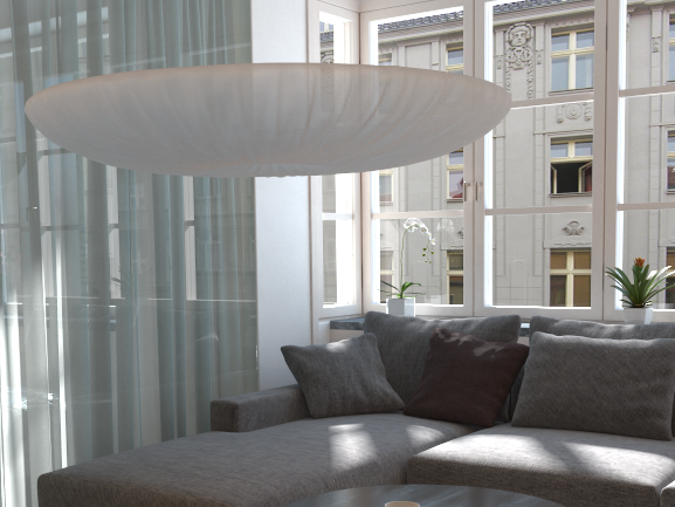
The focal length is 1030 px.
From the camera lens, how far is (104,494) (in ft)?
11.3

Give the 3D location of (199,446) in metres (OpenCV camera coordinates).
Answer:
(-0.54, 0.75, 3.96)

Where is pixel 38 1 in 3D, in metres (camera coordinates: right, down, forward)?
(-1.13, -0.95, 3.97)

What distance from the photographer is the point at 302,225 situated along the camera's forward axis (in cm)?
537

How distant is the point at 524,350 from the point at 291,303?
1.30m

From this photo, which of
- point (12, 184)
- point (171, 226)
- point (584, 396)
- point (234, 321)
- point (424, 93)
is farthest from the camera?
point (234, 321)

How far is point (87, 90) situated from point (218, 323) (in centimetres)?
227

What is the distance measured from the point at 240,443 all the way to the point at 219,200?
4.23ft

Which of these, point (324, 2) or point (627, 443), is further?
point (324, 2)

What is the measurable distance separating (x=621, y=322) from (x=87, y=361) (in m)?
2.55

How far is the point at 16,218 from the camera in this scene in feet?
12.7

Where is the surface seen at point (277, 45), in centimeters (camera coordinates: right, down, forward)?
(-30, -102, 522)

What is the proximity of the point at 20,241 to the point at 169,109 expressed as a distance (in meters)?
1.51

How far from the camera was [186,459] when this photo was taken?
146 inches

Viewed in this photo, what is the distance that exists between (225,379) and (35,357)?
45.0 inches

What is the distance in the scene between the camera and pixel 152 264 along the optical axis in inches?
175

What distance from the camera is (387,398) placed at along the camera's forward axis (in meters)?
4.70

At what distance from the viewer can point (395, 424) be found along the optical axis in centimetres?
442

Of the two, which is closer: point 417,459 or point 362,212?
point 417,459

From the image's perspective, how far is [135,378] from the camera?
171 inches

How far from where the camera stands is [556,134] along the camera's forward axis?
63604 millimetres

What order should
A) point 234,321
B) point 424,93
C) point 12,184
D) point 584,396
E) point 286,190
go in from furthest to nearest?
point 286,190 > point 234,321 > point 584,396 > point 12,184 > point 424,93

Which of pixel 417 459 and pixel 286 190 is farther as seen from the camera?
pixel 286 190
